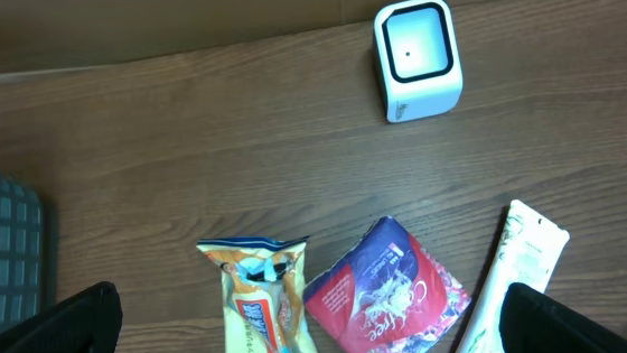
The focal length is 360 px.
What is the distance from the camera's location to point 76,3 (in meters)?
0.465

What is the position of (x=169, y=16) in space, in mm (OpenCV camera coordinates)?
(-200, -222, 496)

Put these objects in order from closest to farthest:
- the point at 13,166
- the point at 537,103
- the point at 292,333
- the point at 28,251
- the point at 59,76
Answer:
the point at 292,333 → the point at 28,251 → the point at 537,103 → the point at 13,166 → the point at 59,76

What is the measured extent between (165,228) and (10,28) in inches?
14.56

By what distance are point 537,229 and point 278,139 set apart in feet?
1.071

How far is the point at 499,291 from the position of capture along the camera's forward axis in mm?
377

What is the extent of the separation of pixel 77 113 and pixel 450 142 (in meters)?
0.535

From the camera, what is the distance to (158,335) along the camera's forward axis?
1.430 ft

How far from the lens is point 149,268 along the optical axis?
459mm

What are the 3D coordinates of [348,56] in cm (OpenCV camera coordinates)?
(4.9, -16.9, 51.3)

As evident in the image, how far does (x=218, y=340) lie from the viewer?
428 mm

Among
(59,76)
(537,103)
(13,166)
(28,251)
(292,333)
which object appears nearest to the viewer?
(292,333)

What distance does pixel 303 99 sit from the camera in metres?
0.502

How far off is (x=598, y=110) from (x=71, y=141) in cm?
71.5

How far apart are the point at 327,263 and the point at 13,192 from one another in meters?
0.376

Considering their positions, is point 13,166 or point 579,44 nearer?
point 579,44

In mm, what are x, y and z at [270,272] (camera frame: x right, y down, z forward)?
(-45, 99, 376)

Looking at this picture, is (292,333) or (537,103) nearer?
(292,333)

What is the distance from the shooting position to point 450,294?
0.367m

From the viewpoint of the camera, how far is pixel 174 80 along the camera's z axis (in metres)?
0.532

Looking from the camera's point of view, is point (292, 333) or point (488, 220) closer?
point (292, 333)

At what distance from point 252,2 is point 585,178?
1.545ft

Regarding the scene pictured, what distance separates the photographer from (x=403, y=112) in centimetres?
45.4
